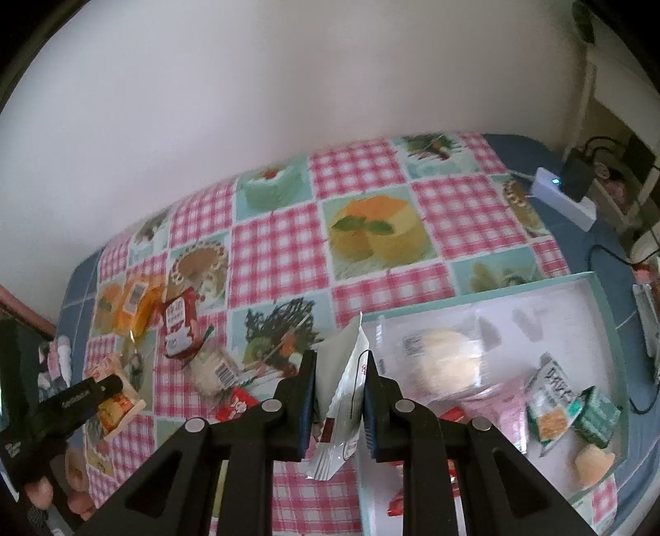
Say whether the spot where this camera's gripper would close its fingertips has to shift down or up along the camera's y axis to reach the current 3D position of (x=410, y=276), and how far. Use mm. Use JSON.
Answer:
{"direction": "up", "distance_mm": 51}

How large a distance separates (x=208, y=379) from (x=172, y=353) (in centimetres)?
6.3

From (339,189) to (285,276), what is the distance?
134mm

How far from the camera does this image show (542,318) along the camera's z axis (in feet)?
0.633

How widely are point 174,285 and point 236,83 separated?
30.2 centimetres

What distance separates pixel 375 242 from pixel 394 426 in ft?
0.733

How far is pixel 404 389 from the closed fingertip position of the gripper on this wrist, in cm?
7.1

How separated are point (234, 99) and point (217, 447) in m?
0.396

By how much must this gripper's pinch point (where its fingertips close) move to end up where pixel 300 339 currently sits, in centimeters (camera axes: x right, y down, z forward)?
(-3.3, 1.0, 11.0)

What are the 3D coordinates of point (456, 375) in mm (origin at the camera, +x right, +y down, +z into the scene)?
(86, 60, 157)

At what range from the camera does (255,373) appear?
0.232m

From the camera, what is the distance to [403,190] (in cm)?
29.3

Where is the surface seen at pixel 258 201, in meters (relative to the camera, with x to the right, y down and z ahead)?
(-0.105, -0.124, 0.325)

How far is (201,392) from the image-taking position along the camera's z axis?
0.209m

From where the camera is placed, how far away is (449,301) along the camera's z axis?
0.201m

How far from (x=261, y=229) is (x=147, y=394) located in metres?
0.267

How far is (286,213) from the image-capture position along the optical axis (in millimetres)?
310

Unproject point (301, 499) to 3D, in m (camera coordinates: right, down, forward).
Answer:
(-0.030, 0.186, 0.169)

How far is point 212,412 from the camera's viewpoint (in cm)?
21.9

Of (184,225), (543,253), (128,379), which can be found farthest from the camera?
(184,225)

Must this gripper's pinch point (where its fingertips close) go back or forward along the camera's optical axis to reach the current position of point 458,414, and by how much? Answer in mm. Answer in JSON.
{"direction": "forward", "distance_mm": 24}

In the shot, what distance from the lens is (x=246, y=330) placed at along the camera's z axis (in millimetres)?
255

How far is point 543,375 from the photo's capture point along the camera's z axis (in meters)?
0.152

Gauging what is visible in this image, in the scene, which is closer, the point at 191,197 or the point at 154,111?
the point at 154,111

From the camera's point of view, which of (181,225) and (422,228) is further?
(181,225)

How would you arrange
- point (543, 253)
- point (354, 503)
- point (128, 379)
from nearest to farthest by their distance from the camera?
point (354, 503) < point (543, 253) < point (128, 379)

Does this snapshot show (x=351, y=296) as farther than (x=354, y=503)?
Yes
